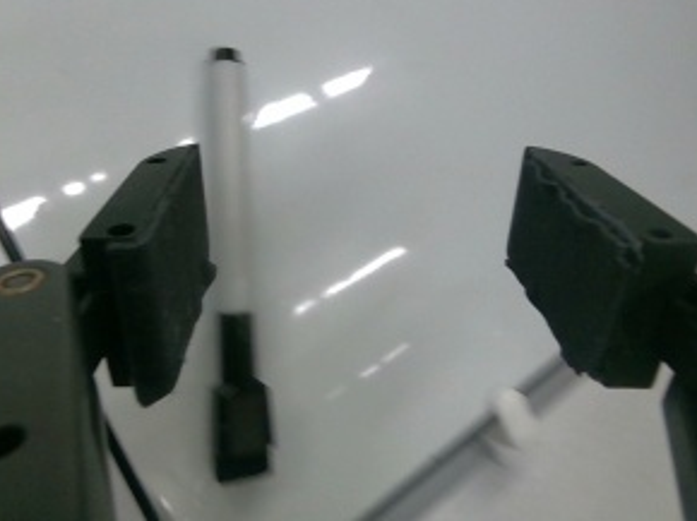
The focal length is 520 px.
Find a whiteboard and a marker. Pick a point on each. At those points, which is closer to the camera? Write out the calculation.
Whiteboard: pixel (599, 51), depth ≈ 23.0 cm
Marker: pixel (241, 418), depth ≈ 14.2 cm
Depths: 14.2 < 23.0
Answer: marker
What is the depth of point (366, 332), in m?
0.170
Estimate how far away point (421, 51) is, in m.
0.190
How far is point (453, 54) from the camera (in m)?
0.196
